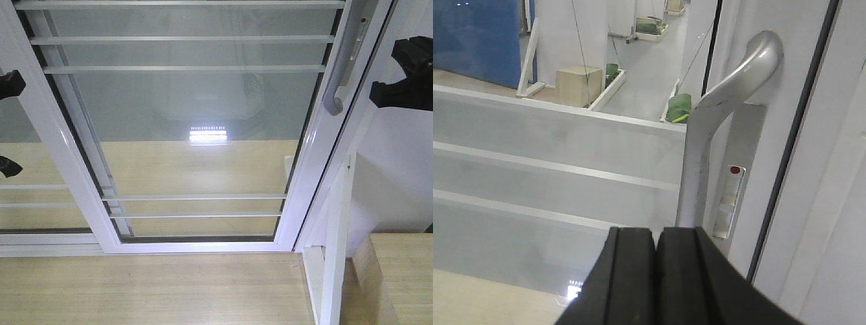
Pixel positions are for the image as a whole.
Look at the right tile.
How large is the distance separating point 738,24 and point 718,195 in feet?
0.51

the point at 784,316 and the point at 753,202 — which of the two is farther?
the point at 753,202

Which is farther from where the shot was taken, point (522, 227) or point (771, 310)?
point (522, 227)

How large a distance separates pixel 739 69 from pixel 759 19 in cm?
4.8

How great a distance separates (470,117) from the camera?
0.38 meters

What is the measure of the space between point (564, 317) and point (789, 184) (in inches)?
12.24

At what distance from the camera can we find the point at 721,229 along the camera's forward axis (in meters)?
0.37

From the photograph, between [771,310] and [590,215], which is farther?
[590,215]

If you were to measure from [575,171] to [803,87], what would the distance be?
0.23m

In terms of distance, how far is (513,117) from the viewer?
368 mm

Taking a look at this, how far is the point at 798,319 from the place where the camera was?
423 mm

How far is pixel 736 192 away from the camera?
0.36m

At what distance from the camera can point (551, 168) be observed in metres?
0.38

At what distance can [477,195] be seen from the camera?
40.6cm

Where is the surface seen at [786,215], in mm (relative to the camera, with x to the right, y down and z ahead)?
(134, 52, 365)

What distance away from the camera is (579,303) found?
80mm

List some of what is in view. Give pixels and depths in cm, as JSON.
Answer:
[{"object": "handle", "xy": [700, 132], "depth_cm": 29.2}]

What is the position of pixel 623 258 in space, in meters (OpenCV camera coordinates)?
(-0.007, 0.024, 0.095)
